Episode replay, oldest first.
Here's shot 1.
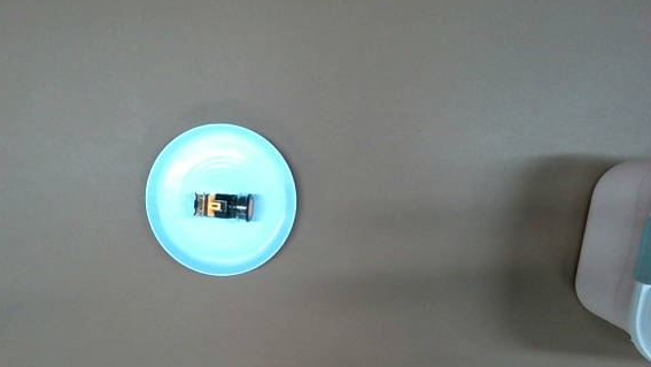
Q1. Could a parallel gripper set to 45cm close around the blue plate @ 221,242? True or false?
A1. true

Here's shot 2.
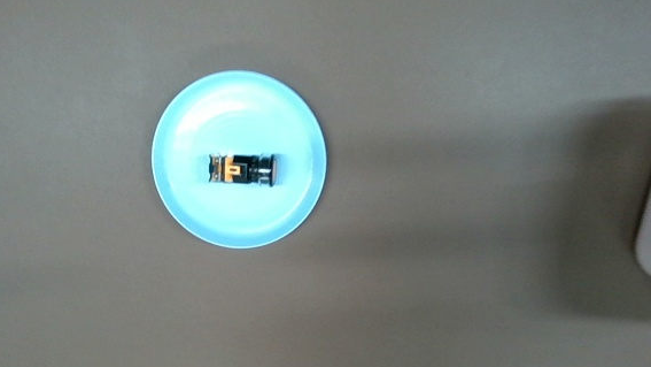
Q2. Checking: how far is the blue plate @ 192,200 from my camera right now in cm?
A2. 49.5

